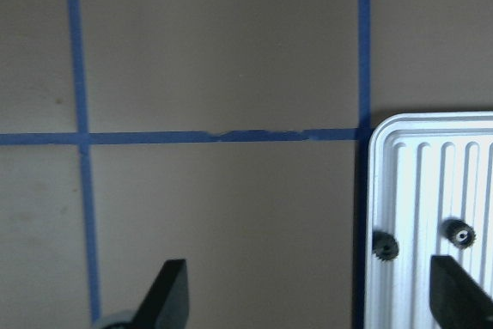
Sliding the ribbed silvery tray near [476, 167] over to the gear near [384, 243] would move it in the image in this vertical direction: down.
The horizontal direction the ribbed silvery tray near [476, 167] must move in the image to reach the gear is left.
